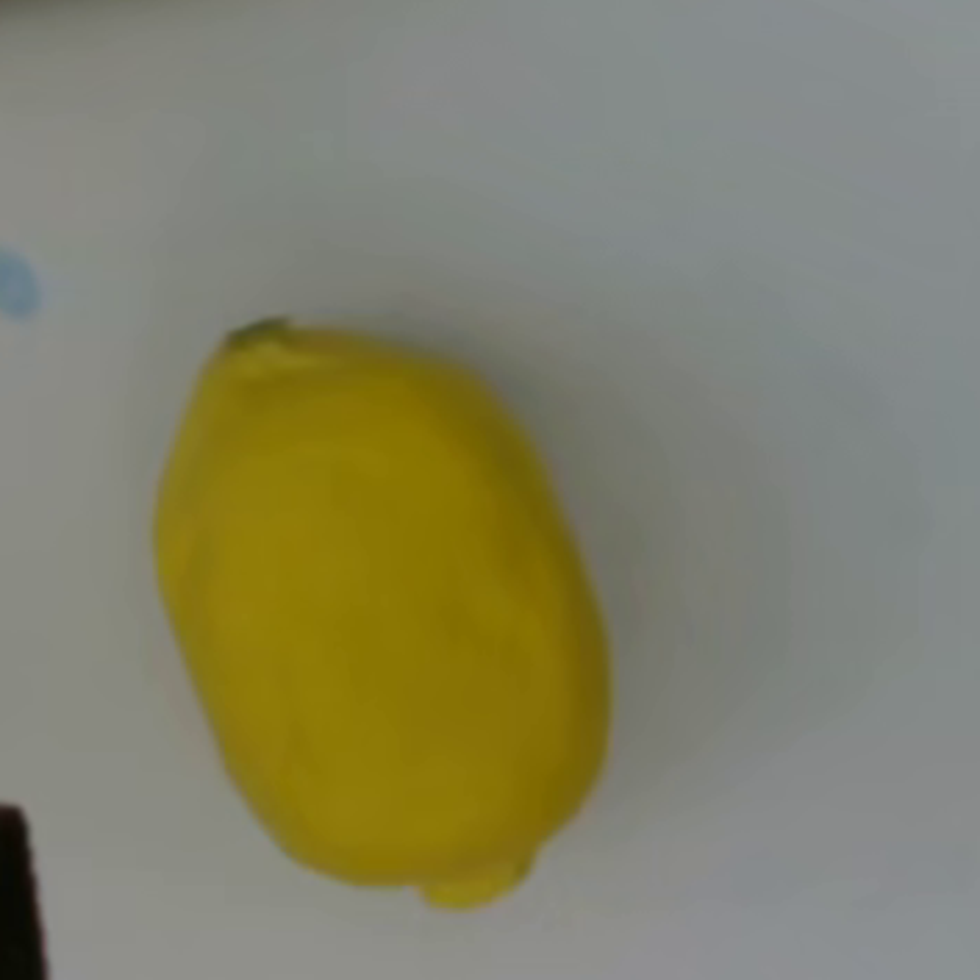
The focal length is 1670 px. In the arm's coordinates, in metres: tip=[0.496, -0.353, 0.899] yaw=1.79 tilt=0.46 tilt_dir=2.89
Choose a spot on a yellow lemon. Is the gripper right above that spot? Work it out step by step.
Yellow lemon: at (381, 612)
Where the gripper would land: (432, 695)
Gap right in the picture ≈ -0.007 m
Gap up in the picture ≈ 0.012 m
Picture right, in the arm's axes = (cos(yaw), sin(yaw)) = (cos(1.79), sin(1.79)) = (-0.217, 0.976)
Picture up, in the arm's axes = (-sin(yaw), cos(yaw)) = (-0.976, -0.217)
Move = gap right × picture right + gap up × picture up = -0.007 × (-0.217, 0.976) + 0.012 × (-0.976, -0.217) = (-0.010, -0.009) m
Target = tip + move = (0.496, -0.353) + (-0.010, -0.009) = (0.486, -0.362) m
Distance to move = √((-0.010)² + (-0.009)²) = 0.013 m
Lined up (within 0.02 m)? 0.013 < 0.02, so yes
